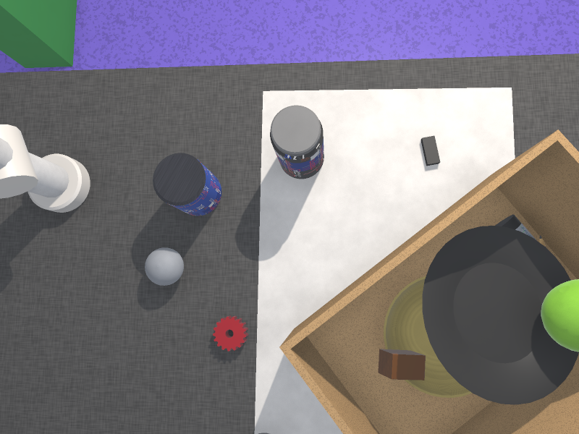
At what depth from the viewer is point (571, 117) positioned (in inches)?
29.63

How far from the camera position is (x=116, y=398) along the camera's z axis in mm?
751

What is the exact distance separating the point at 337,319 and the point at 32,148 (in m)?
0.567

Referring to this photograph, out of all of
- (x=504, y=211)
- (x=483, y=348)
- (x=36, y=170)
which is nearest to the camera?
(x=483, y=348)

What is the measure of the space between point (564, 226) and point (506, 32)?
117.6cm

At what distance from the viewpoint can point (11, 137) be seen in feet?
2.085

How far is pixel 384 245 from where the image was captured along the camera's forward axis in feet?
2.458

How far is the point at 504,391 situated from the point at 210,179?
459mm

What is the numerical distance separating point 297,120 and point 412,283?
276 mm

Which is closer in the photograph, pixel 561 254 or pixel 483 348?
pixel 483 348

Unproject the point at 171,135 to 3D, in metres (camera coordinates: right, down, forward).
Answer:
(-0.191, -0.132, 0.800)

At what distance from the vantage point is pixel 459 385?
0.682 metres

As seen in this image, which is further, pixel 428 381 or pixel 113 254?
pixel 113 254

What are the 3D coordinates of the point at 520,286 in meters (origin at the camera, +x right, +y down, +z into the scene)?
(0.285, 0.085, 0.612)

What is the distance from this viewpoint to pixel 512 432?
592 millimetres

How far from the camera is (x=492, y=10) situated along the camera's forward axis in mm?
1608

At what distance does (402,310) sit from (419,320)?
0.032 meters

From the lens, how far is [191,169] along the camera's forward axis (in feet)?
2.214

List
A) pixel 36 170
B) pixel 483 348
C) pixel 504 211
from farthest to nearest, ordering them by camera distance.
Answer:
pixel 504 211
pixel 36 170
pixel 483 348

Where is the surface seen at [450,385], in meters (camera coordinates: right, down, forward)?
(0.223, 0.234, 0.685)

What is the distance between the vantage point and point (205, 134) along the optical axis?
0.795 meters

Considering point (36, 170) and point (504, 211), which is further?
point (504, 211)

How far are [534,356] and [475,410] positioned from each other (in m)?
0.162
